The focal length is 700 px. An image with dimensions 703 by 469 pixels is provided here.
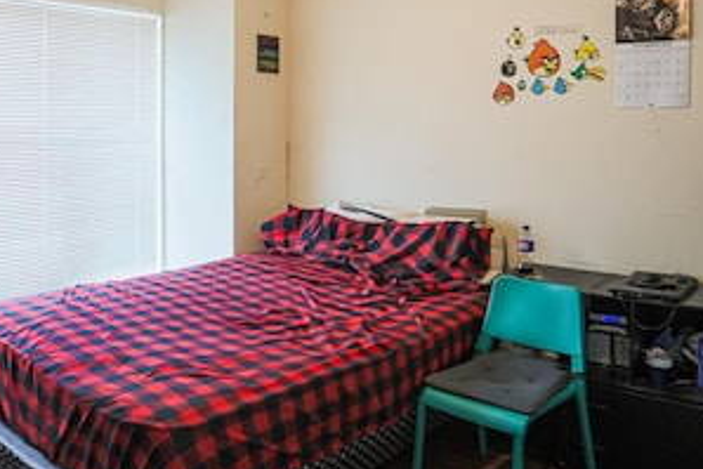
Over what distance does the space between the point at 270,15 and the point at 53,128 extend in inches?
56.2

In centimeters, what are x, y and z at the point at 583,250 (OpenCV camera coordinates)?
(108, 6, 333)

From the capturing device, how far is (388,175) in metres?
3.99

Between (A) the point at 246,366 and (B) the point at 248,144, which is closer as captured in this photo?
(A) the point at 246,366

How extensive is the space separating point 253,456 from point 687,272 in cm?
200

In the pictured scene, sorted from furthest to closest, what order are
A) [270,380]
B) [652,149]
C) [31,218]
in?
[31,218] > [652,149] > [270,380]

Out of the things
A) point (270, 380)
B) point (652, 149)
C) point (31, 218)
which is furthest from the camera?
point (31, 218)

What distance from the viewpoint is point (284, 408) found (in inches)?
88.7

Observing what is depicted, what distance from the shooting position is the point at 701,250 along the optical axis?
9.86 ft

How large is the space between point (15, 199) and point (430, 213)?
88.8 inches

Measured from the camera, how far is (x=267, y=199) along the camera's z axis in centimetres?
433

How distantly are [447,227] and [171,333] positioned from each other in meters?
1.49

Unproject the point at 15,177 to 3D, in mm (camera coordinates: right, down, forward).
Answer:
(-1830, -319, 3765)

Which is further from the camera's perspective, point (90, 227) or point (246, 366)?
point (90, 227)

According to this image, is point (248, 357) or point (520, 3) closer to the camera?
point (248, 357)

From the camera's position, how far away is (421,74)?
148 inches

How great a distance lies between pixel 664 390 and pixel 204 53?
2.98 m

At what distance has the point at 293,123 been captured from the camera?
4.39 meters

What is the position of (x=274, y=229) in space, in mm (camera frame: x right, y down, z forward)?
(-453, -45, 4135)

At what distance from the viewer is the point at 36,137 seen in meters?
3.82

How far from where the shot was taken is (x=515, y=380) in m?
2.67

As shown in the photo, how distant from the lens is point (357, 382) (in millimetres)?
2499

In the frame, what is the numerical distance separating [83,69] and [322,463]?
9.03 feet
